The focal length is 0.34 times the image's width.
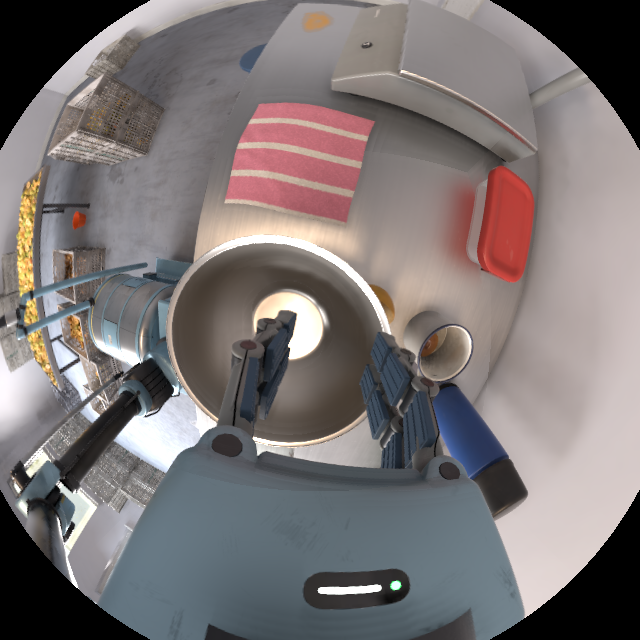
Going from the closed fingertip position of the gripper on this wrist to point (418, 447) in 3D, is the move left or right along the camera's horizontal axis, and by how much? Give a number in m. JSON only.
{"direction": "right", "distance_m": 0.028}

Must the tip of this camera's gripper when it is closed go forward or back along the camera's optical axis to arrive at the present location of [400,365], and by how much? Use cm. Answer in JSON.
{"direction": "back", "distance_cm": 3.6}

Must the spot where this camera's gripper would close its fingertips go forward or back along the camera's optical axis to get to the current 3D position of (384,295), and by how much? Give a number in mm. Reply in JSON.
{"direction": "forward", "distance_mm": 112}

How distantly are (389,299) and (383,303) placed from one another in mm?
15

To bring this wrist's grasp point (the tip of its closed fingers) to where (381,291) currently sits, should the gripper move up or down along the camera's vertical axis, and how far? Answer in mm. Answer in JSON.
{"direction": "up", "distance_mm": 64}

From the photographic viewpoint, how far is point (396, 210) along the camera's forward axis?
0.898 feet

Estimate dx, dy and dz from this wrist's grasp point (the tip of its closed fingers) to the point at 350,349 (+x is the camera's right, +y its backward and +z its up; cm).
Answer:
(3.5, -15.3, -1.2)

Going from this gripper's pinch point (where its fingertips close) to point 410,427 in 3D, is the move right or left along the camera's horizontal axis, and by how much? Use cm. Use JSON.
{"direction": "right", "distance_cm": 3.1}

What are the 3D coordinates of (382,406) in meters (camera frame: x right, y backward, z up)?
(0.037, -0.118, -0.051)

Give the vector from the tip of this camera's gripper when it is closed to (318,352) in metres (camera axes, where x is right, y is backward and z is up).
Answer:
(-0.010, -0.193, -0.022)

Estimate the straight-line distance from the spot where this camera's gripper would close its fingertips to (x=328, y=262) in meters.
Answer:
0.098

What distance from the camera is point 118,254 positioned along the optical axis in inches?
46.46

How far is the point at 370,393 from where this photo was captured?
14.2cm

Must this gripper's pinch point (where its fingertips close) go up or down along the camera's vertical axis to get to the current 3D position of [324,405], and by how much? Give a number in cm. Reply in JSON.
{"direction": "down", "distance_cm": 9.3}

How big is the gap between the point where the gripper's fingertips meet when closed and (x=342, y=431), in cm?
14.9

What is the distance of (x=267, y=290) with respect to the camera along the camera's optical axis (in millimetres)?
311

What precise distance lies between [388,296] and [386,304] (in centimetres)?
1.6

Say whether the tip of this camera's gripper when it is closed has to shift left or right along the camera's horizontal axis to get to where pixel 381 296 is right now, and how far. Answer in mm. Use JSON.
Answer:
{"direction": "right", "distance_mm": 67}

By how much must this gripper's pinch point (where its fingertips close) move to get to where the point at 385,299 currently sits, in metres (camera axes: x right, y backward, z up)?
(0.072, -0.110, 0.054)

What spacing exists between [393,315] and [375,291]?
42mm
